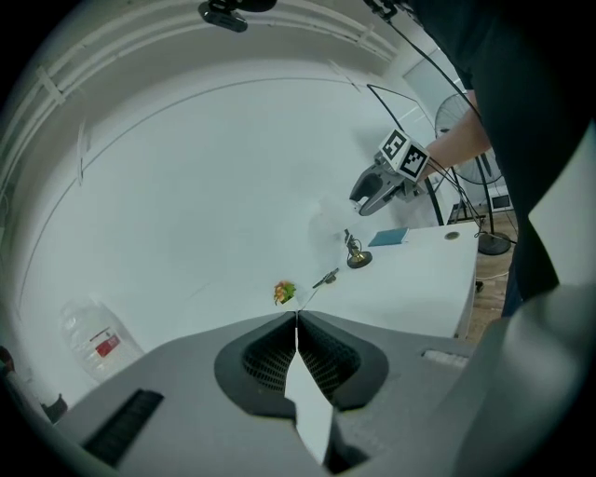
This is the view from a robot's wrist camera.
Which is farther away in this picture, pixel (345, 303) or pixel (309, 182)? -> Pixel (309, 182).
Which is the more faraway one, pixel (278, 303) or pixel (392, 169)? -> Pixel (278, 303).
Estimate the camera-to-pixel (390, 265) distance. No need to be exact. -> Around 52 cm.
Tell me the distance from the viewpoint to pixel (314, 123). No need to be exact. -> Around 79 cm.
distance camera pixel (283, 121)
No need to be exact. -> Around 72 cm.
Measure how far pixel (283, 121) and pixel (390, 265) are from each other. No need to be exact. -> Around 98 cm.
